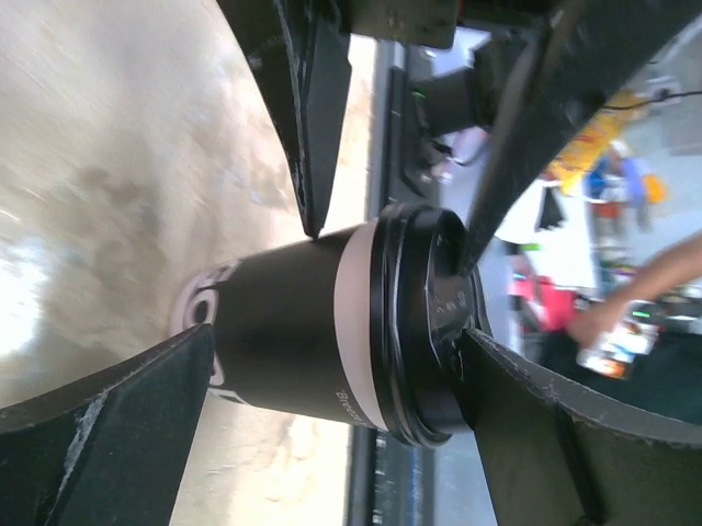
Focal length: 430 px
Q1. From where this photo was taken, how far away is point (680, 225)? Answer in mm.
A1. Estimated at 2608mm.

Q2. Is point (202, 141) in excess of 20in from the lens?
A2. no

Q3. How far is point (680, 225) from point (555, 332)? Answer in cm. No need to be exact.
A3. My estimate is 223cm.

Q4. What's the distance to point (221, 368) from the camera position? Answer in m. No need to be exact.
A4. I'd say 0.16m.

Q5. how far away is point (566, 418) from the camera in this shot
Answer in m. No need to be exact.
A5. Somewhere near 0.08m.

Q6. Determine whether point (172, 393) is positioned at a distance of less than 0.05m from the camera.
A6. no

